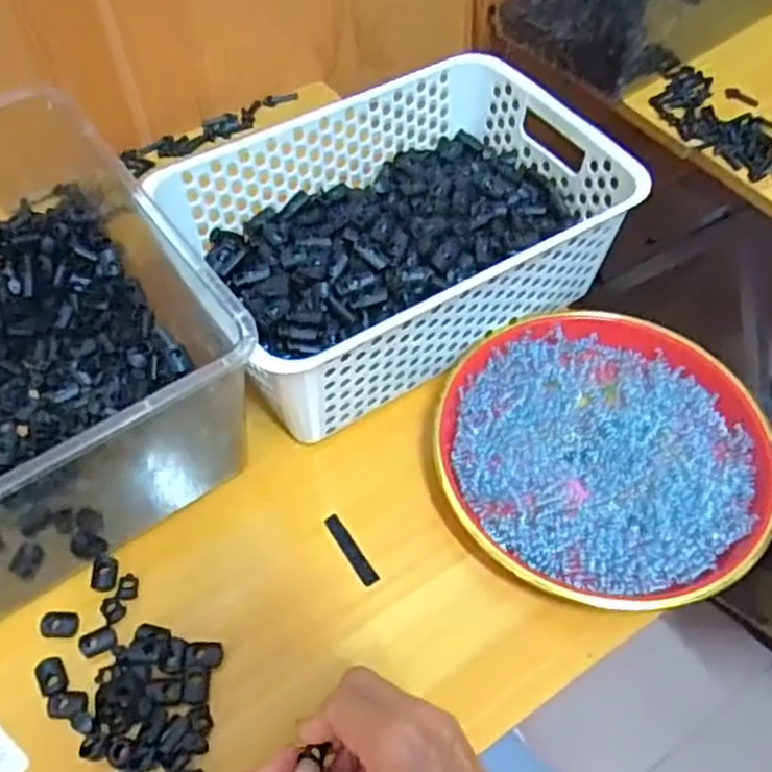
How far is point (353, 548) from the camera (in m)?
0.475
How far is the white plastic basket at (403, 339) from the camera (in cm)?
56.2
